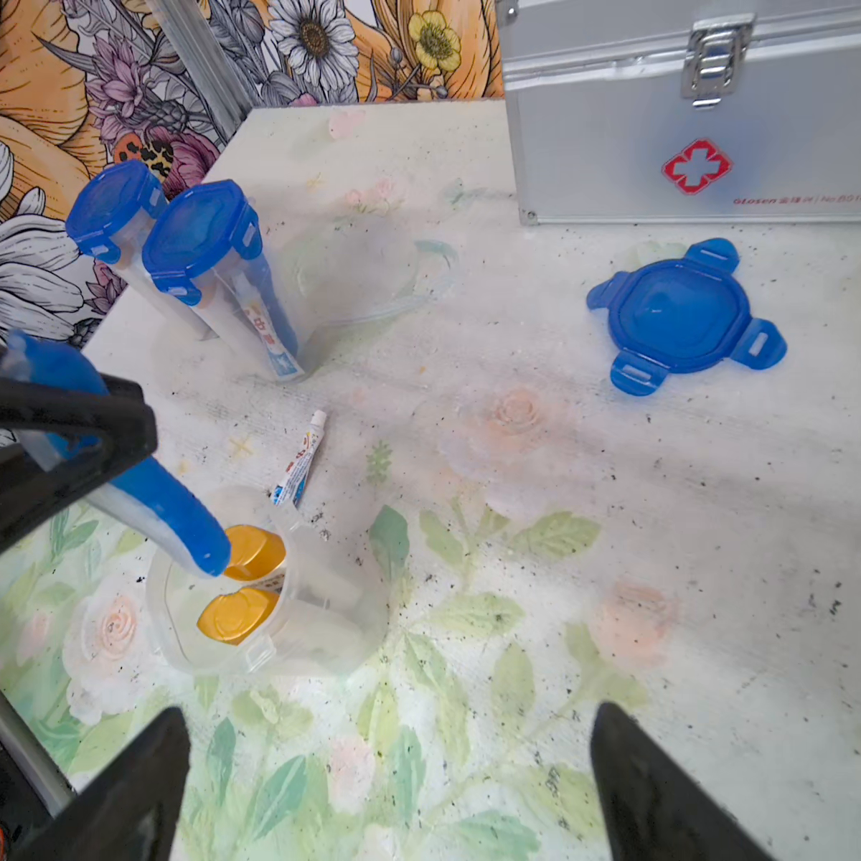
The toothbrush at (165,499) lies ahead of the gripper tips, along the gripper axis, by 82 millimetres.
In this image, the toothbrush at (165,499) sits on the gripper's left.
